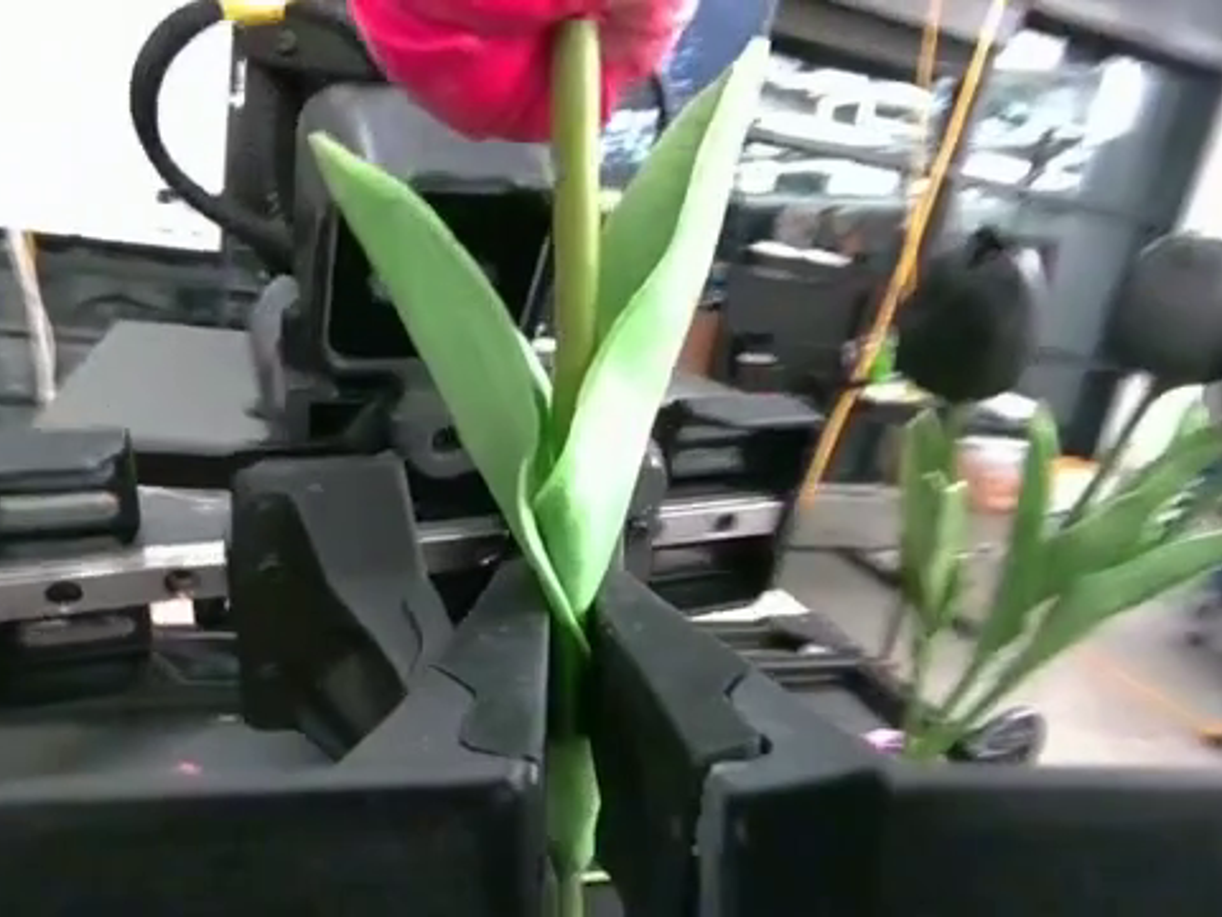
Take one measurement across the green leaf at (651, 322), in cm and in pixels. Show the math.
Actual span ≈ 1.1 cm
Edges: (599, 307), (687, 332)
Span in pixels = √((687 - 599)² + (332 - 307)²) = 91 px
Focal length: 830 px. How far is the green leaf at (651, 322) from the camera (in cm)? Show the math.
Distance = focal length · actual span / span in pixels = 830 · 1.1 / 91 = 10.0 cm
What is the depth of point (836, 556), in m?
3.401
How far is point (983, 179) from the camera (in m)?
4.176
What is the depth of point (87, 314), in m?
2.892
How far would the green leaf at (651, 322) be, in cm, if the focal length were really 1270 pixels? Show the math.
Distance = focal length · actual span / span in pixels = 1270 · 1.1 / 91 = 15.4 cm
